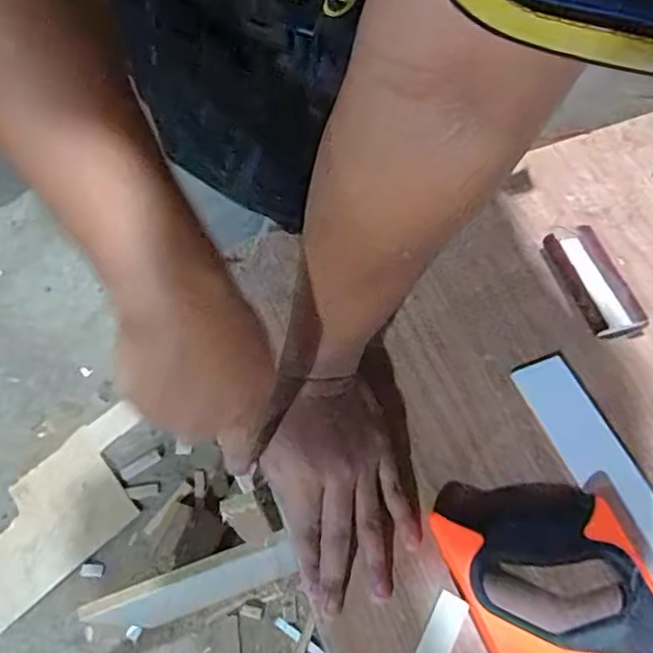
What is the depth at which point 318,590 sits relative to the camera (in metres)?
0.395

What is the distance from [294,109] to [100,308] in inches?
42.44

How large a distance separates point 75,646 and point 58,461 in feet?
1.159

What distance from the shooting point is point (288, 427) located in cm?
39.7

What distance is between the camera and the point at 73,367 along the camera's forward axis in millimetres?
1282

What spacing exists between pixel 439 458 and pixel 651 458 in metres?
0.149

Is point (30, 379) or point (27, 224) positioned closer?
point (30, 379)

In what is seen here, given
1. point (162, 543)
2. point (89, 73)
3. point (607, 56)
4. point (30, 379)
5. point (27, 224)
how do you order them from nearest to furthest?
point (607, 56) < point (89, 73) < point (162, 543) < point (30, 379) < point (27, 224)

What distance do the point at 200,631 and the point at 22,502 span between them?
446mm

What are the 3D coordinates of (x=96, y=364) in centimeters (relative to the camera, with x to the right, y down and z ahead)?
(-52.8, 8.7, 129.7)

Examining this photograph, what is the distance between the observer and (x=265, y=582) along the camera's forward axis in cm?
106.7

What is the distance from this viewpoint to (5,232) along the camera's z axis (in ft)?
4.658

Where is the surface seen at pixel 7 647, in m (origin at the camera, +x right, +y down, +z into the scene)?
(-0.582, 0.585, 1.014)

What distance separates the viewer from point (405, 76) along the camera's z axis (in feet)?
0.766

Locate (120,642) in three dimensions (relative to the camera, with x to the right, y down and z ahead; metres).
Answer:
(-0.368, 0.560, 1.010)

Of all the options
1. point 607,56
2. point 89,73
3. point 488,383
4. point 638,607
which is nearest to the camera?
point 607,56

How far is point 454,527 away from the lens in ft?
1.353

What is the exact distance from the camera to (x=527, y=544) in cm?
41.2

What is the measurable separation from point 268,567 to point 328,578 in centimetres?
74.4

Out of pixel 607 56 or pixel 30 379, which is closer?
pixel 607 56

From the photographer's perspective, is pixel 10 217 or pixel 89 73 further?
pixel 10 217

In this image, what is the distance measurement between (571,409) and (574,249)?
0.139m

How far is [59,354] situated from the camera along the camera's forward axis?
4.243 feet
